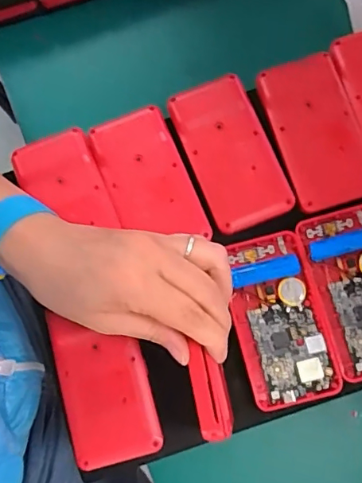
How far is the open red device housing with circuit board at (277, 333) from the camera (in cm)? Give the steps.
Endpoints: (260, 237), (306, 404)
True size: about 12.9 cm
Apparent size = sqrt((306 - 260)^2 + (404 - 237)^2) = 173 px
Focal length: about 510 px
Distance from the camera = focal length * true size / apparent size = 510 * 12.9 / 173 = 38.0 cm
